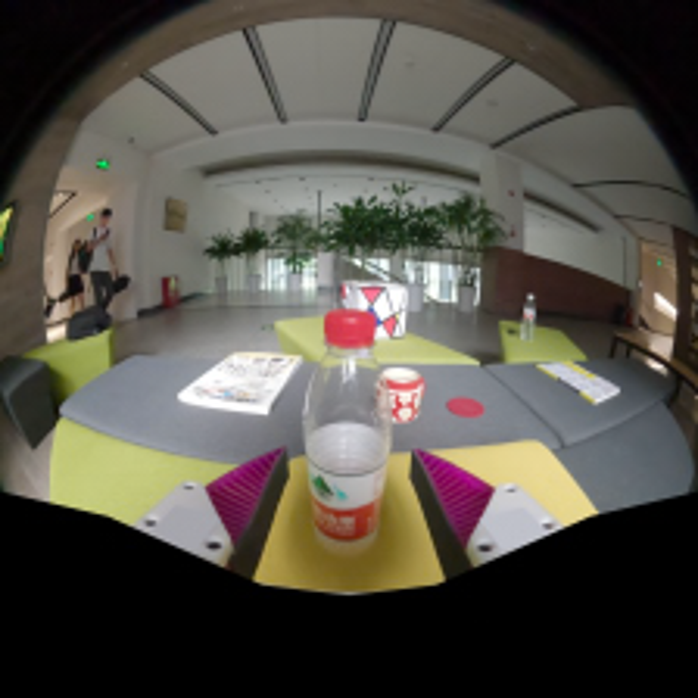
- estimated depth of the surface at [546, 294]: 14 feet
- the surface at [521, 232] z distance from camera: 12 feet
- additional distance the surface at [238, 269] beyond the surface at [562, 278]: 7 feet
